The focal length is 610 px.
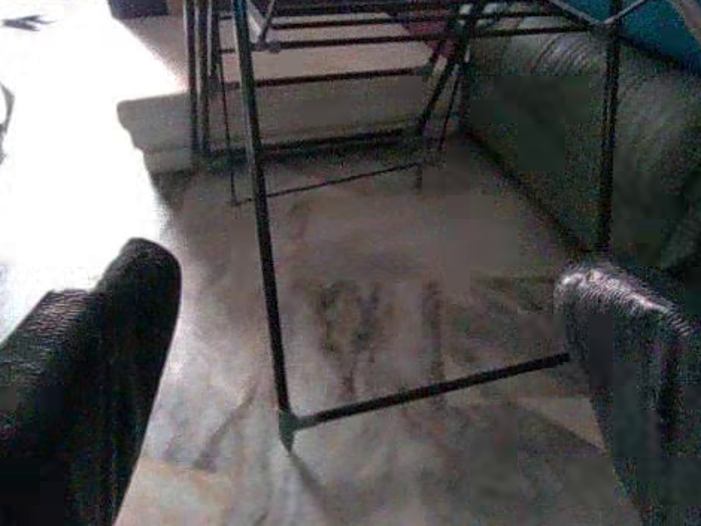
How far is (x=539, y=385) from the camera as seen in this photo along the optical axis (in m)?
1.02

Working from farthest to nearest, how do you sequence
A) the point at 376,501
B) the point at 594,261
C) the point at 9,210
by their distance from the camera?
the point at 9,210 > the point at 376,501 > the point at 594,261

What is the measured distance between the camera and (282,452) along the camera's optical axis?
2.912 feet

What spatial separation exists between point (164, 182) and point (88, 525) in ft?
4.62

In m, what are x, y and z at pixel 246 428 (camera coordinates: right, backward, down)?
(-0.155, -0.913, 0.247)

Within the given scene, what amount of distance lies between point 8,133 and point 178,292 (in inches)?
65.70

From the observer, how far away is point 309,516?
81.8 cm

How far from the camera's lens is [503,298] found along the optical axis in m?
1.18

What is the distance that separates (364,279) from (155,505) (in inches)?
21.92

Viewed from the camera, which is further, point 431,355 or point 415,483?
point 431,355

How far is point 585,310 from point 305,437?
2.812 ft

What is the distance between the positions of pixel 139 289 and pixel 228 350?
96.6cm

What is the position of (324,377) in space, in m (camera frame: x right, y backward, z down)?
(-0.043, -0.998, 0.187)

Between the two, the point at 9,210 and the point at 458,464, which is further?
the point at 9,210

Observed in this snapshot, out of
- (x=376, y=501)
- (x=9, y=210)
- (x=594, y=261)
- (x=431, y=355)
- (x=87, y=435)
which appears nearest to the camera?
(x=87, y=435)

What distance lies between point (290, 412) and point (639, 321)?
2.704ft

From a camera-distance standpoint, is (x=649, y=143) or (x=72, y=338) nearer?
(x=72, y=338)

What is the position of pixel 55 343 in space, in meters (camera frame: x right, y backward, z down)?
(-0.033, -0.067, 0.009)

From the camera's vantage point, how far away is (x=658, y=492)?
77 millimetres

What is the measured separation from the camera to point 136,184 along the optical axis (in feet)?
4.54

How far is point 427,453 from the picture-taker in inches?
35.67

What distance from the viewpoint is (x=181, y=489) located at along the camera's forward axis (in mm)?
831

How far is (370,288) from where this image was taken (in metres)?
1.17
